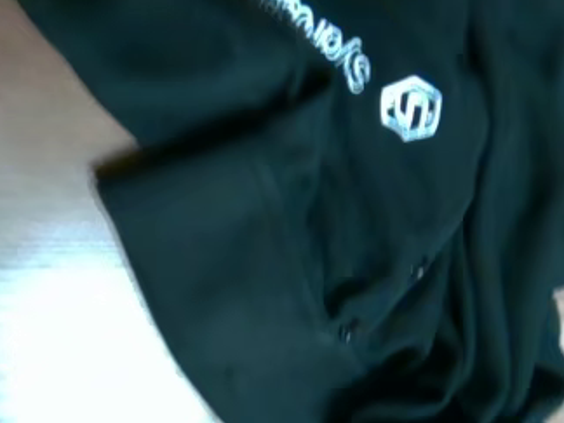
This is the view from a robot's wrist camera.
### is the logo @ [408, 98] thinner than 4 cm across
yes

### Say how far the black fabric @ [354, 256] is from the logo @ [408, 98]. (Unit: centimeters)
around 7.0 cm

